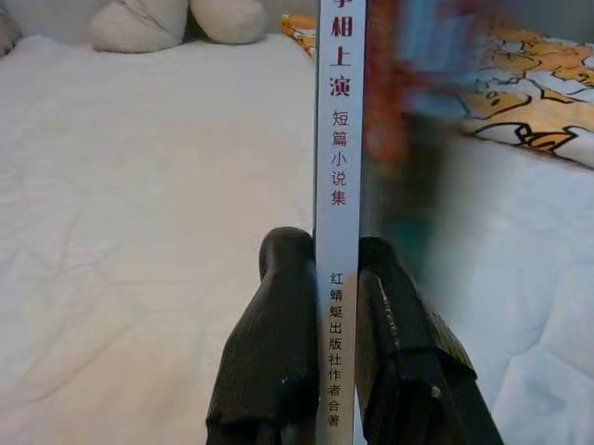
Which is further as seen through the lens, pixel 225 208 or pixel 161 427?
pixel 225 208

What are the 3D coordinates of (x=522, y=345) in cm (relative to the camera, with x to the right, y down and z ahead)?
(17.5, 9.6, 29.4)

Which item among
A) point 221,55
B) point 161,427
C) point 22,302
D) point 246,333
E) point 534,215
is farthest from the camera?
point 221,55

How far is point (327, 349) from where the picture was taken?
0.286 feet

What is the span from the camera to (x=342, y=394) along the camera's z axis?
0.299 feet

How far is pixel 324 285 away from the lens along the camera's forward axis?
0.274ft

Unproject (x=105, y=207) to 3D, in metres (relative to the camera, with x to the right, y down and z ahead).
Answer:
(-0.223, -0.019, 0.430)

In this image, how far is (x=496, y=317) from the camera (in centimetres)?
31.0

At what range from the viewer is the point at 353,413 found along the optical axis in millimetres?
93

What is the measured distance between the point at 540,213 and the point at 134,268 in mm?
432

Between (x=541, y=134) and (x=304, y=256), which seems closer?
(x=304, y=256)

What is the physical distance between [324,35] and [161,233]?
358mm

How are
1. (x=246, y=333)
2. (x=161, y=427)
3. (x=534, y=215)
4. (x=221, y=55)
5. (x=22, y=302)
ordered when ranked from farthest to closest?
(x=221, y=55), (x=534, y=215), (x=22, y=302), (x=161, y=427), (x=246, y=333)

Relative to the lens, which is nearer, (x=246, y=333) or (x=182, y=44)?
(x=246, y=333)

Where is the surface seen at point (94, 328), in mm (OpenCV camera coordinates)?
(-165, 84, 301)

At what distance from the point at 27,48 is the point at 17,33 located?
0.082 m

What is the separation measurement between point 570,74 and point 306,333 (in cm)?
96.8

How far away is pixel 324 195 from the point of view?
3.11 inches

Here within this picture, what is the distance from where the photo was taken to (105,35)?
92.6cm

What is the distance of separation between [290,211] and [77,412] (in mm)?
262

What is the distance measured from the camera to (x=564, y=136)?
50.0 cm

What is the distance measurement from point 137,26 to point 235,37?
24.1 cm

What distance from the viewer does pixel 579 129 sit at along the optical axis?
50.7 centimetres
